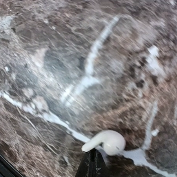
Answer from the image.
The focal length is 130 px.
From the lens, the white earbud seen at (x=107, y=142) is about 83 mm away.
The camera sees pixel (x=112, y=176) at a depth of 95 mm.
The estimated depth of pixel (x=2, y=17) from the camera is 96 mm.
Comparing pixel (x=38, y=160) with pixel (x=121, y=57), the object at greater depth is pixel (x=38, y=160).
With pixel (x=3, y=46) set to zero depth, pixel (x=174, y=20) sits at -32 mm.
